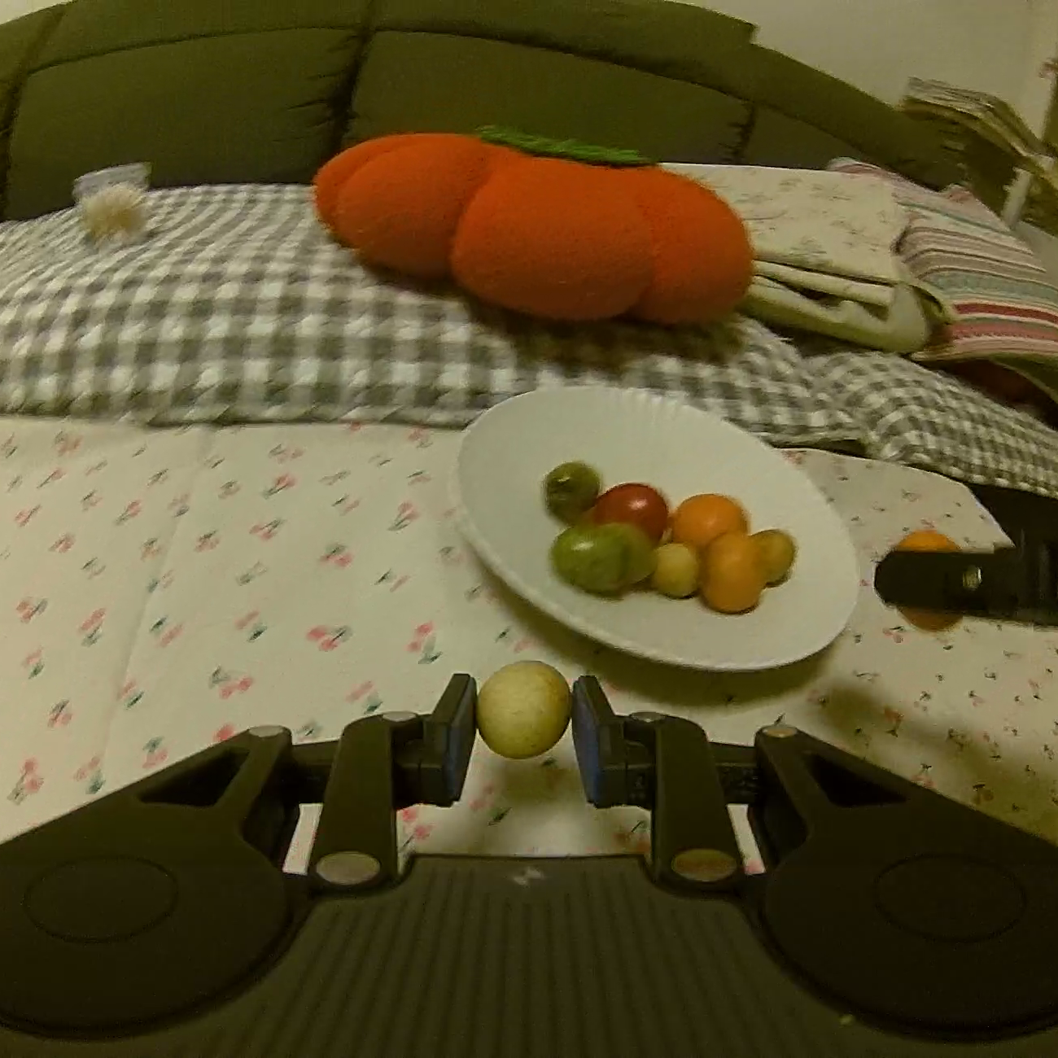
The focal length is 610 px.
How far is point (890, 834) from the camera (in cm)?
5.9
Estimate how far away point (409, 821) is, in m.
0.192
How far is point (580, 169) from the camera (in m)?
0.366
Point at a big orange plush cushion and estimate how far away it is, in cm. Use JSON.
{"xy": [539, 237], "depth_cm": 33.1}
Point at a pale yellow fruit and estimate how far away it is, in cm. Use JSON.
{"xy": [522, 710], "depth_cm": 14.3}
